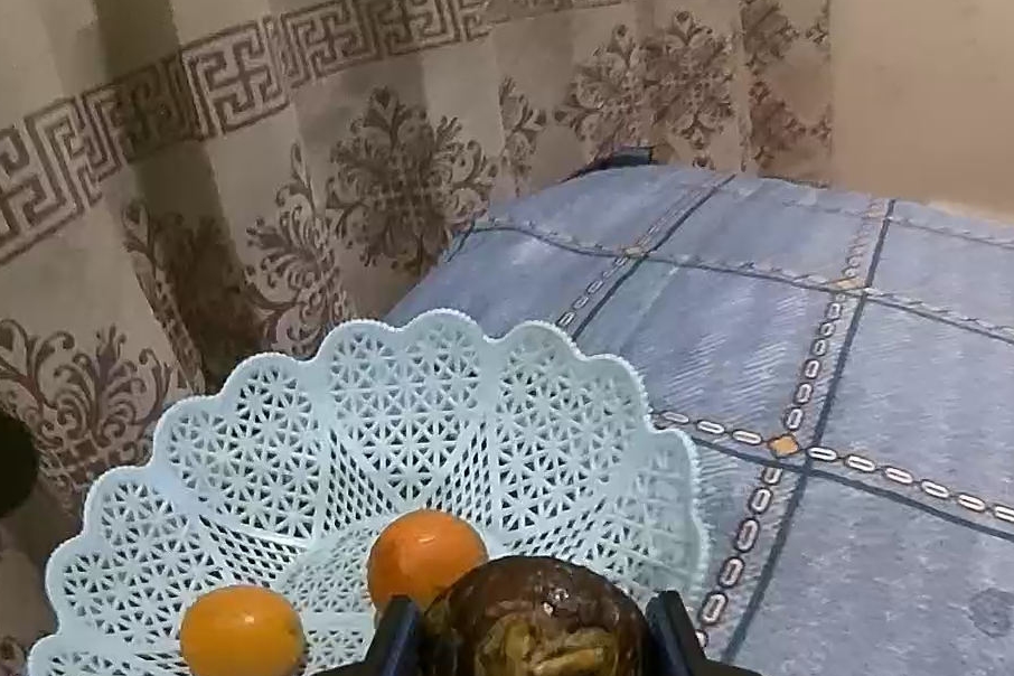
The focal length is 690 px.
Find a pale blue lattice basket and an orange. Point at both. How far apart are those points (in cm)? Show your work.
Pale blue lattice basket: at (275, 478), depth ≈ 27.0 cm
Orange: at (419, 554), depth ≈ 20.4 cm
Offset across the image ≈ 7.4 cm
Depth offset = 27.0 − 20.4 = 6.6 cm
Total distance = √(offset across the image² + depth offset²) = √(7.4² + 6.6²) = 9.9 cm
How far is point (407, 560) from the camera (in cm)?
20.3
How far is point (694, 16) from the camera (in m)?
0.584
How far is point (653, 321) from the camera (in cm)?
33.8
